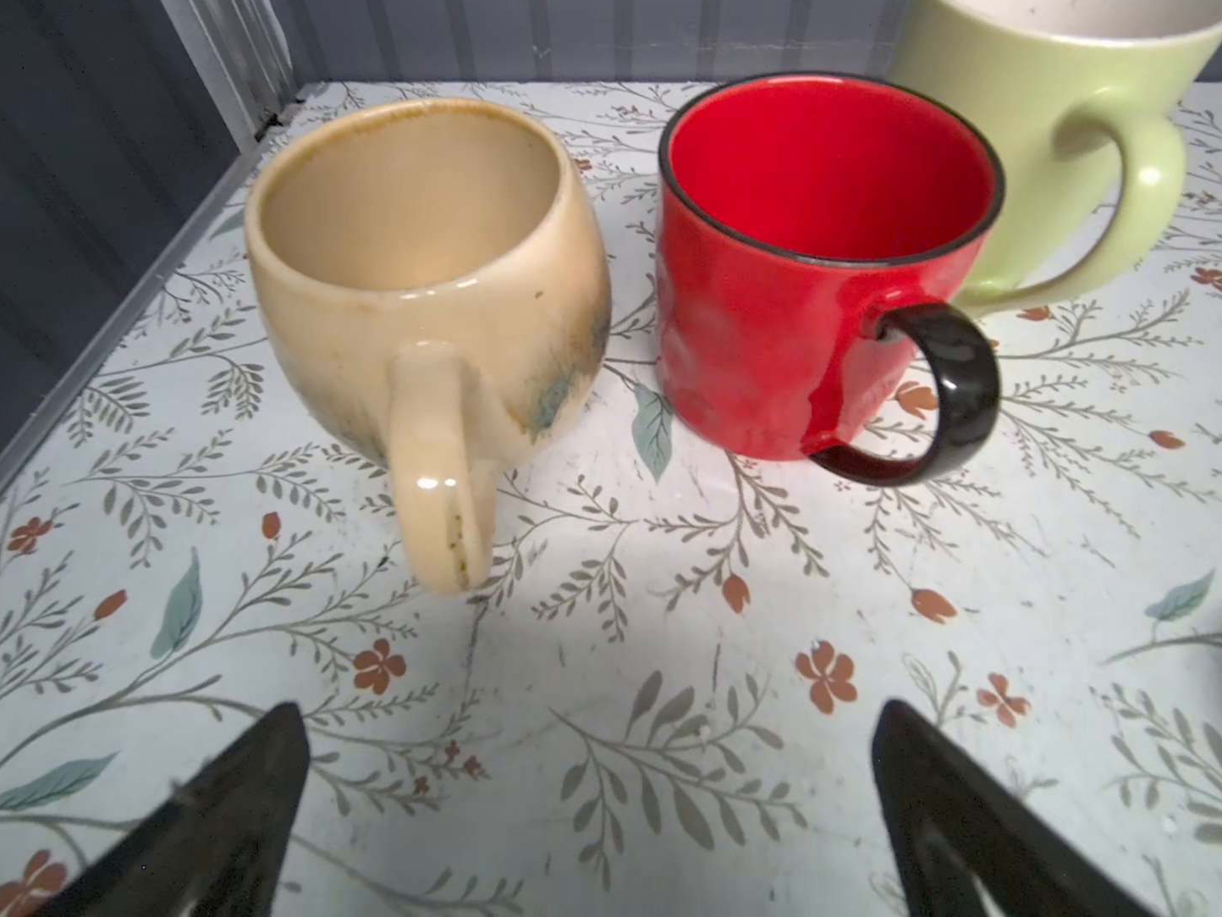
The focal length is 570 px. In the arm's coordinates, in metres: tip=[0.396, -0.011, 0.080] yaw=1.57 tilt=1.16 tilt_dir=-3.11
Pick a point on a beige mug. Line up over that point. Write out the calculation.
Beige mug: pixel (421, 227)
Where the gripper would land: (601, 803)
Error right in the image ≈ -0.056 m
Error up in the image ≈ 0.153 m
Image right, in the arm's axes = (cos(yaw), sin(yaw)) = (cos(1.57), sin(1.57)) = (0.001, 1.000)
Image up, in the arm's axes = (-sin(yaw), cos(yaw)) = (-1.000, 0.001)
Move = error right * image right + error up * image up = -0.056 * (0.001, 1.000) + 0.153 * (-1.000, 0.001) = (-0.153, -0.056) m
Target = tip + move = (0.396, -0.011) + (-0.153, -0.056) = (0.243, -0.067) m
Distance to move = sqrt((-0.153)^2 + (-0.056)^2) = 0.163 m
Lined up before the move (within 0.02 m)? 0.163 >= 0.02, so no
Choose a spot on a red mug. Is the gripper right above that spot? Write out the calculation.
Red mug: pixel (833, 188)
Where the gripper would land: (601, 803)
Error right in the image ≈ 0.087 m
Error up in the image ≈ 0.157 m
Image right, in the arm's axes = (cos(yaw), sin(yaw)) = (cos(1.57), sin(1.57)) = (0.001, 1.000)
Image up, in the arm's axes = (-sin(yaw), cos(yaw)) = (-1.000, 0.001)
Move = error right * image right + error up * image up = 0.087 * (0.001, 1.000) + 0.157 * (-1.000, 0.001) = (-0.157, 0.087) m
Target = tip + move = (0.396, -0.011) + (-0.157, 0.087) = (0.239, 0.076) m
Distance to move = sqrt((-0.157)^2 + 0.087^2) = 0.179 m
Lined up (within 0.02 m)? 0.179 >= 0.02, so no
